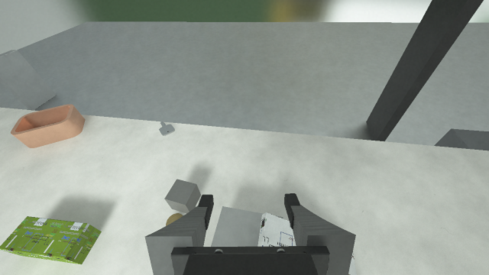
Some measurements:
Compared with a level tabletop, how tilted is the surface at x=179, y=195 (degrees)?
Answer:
0 degrees
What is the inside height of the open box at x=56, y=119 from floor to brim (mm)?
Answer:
32 millimeters
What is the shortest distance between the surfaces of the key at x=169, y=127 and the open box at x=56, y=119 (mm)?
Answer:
171 millimeters
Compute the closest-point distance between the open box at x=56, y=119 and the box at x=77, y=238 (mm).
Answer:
197 millimeters
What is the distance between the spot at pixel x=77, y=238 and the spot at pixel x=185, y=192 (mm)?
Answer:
134 millimeters
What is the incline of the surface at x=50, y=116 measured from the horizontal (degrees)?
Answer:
90 degrees
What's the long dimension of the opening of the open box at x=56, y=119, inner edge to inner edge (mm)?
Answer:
87 millimeters
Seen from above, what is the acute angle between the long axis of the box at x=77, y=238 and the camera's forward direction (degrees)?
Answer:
81 degrees
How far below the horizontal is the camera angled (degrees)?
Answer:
46 degrees
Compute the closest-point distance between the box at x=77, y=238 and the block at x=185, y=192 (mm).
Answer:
96 millimeters
